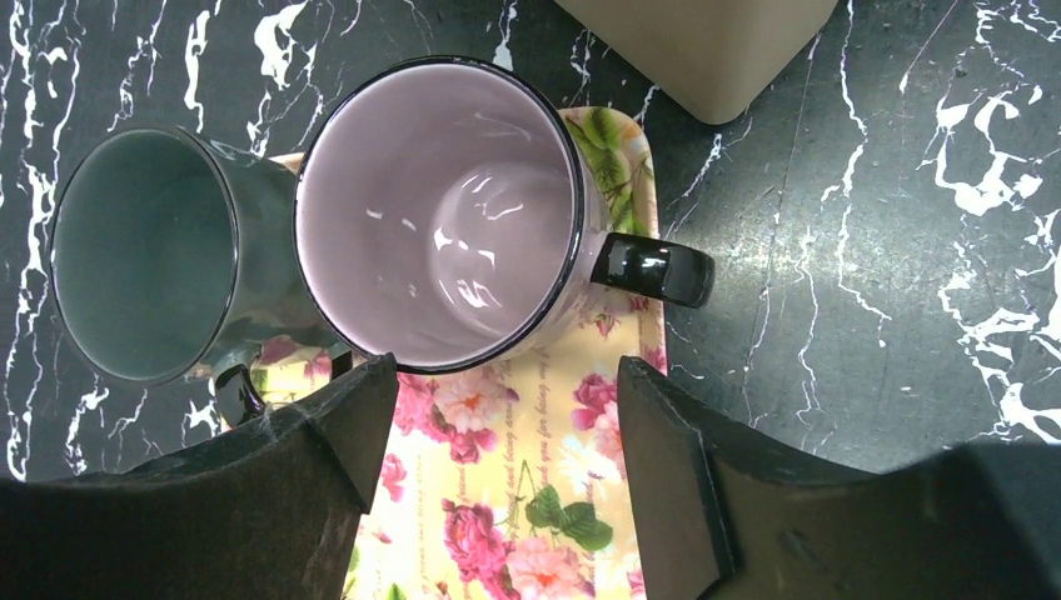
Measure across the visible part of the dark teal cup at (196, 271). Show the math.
Actual size ≈ 8.3 cm
Opposite edges: (153, 385), (243, 152)
Apparent size = √((243 - 153)² + (385 - 152)²) = 250 px
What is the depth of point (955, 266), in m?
0.19
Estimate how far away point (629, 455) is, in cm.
13.1
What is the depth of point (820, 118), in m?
0.20
